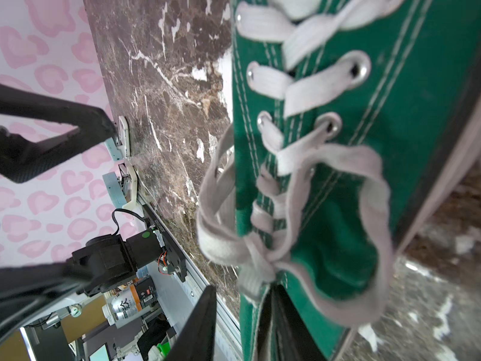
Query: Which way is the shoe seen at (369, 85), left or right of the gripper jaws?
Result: Right.
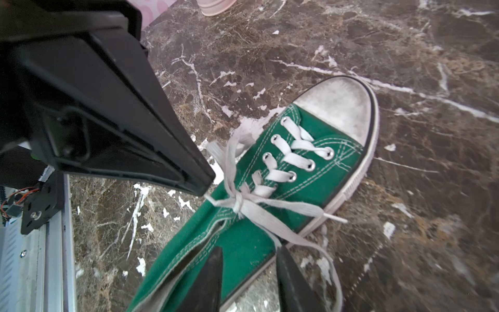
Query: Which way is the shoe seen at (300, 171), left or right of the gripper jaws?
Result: Right.
